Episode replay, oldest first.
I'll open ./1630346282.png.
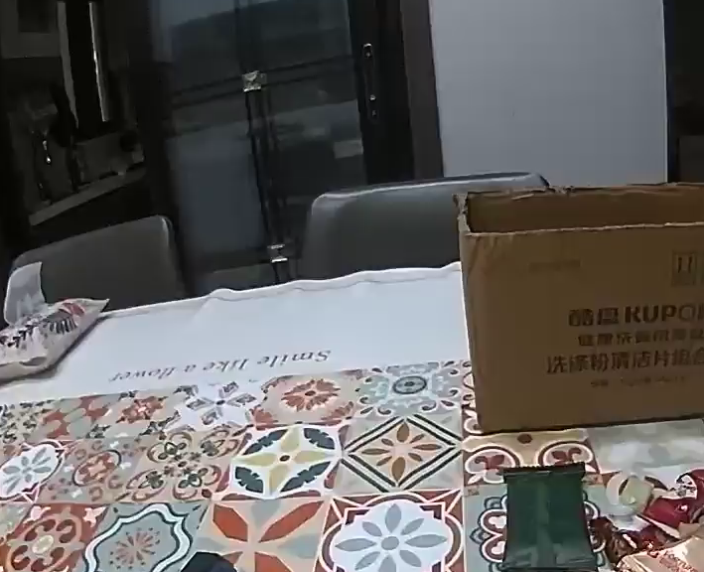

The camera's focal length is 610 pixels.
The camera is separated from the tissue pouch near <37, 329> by 74 cm.
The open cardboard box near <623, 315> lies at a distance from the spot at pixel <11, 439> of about 60 cm.
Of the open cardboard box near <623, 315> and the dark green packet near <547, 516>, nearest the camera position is the dark green packet.
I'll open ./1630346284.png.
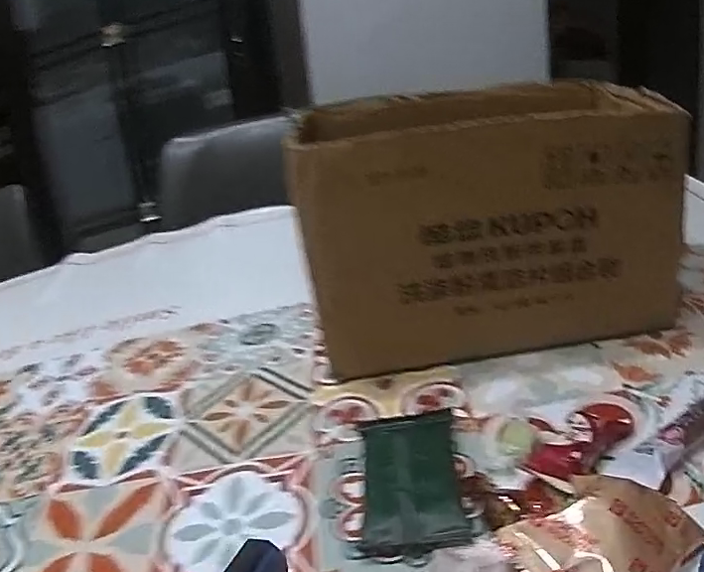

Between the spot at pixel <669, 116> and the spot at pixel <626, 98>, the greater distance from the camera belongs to the spot at pixel <626, 98>.
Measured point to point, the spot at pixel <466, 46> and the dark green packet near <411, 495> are 135 cm apart.
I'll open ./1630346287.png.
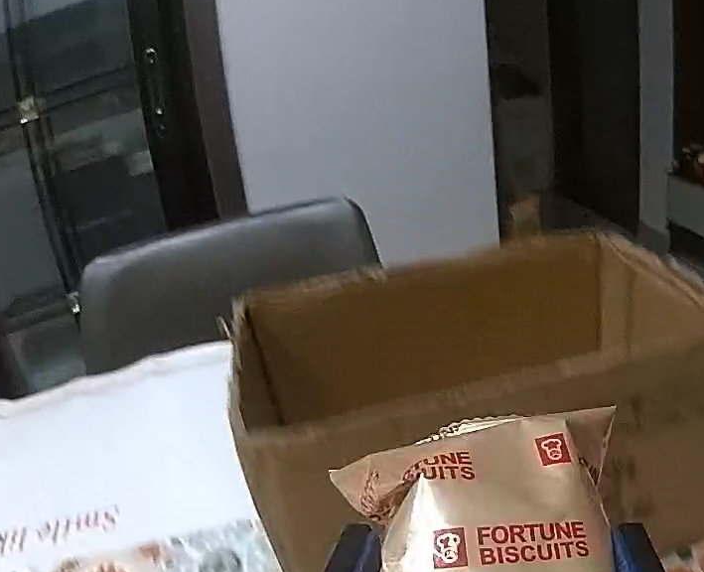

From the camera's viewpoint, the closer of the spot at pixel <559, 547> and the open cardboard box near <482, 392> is the spot at pixel <559, 547>.
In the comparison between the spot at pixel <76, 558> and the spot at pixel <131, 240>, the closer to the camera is the spot at pixel <76, 558>.
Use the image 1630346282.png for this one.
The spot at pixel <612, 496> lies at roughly 33 cm from the camera.
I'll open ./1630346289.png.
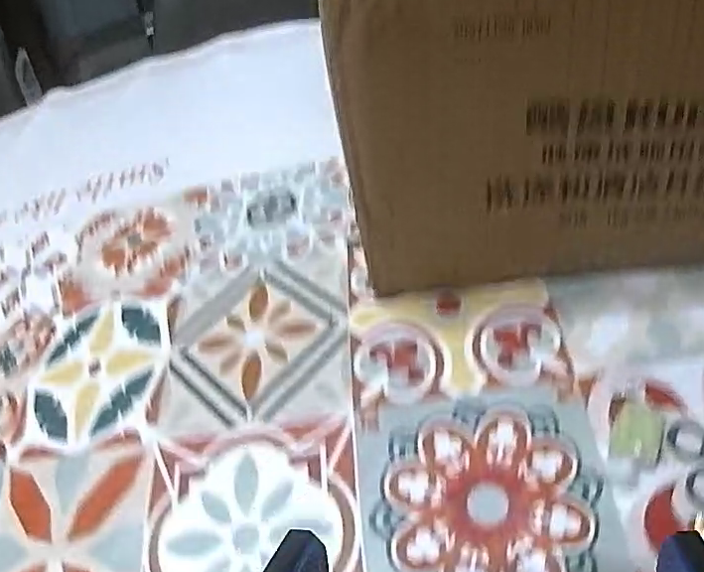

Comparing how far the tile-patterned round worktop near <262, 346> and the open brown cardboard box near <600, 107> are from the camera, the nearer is the open brown cardboard box.
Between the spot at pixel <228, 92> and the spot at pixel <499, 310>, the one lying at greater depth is the spot at pixel <228, 92>.
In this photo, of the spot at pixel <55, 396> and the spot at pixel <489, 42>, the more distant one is the spot at pixel <55, 396>.
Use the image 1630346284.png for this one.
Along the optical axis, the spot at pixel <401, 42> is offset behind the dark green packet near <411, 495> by 113 cm.
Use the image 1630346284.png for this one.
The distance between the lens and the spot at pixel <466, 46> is 141 cm.
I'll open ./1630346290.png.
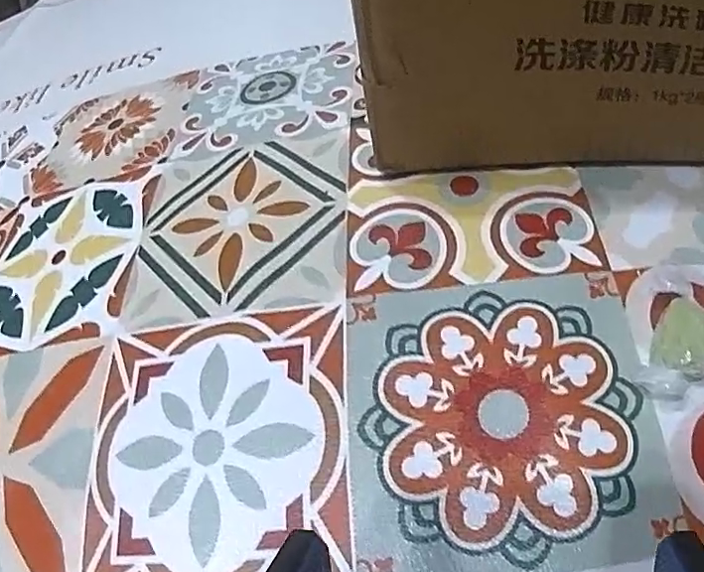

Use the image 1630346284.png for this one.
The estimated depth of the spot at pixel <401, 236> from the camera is 34 cm.
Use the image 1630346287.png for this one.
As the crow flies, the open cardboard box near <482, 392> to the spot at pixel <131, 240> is 140 cm.
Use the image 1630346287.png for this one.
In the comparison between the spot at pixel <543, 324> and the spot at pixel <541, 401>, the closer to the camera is the spot at pixel <541, 401>.
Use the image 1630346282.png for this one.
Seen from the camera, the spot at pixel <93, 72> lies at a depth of 353 cm.
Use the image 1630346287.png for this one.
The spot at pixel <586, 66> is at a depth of 293 cm.
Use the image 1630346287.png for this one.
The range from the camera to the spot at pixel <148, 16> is 127 cm.
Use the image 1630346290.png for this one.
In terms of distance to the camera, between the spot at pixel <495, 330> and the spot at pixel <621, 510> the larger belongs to the spot at pixel <495, 330>.
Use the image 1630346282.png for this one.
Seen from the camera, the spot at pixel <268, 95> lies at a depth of 165 cm.
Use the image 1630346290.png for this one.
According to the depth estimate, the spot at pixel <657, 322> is 17 cm from the camera.
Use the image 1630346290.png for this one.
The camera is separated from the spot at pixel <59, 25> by 48 cm.
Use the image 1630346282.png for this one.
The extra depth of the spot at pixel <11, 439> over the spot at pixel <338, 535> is 22 cm.
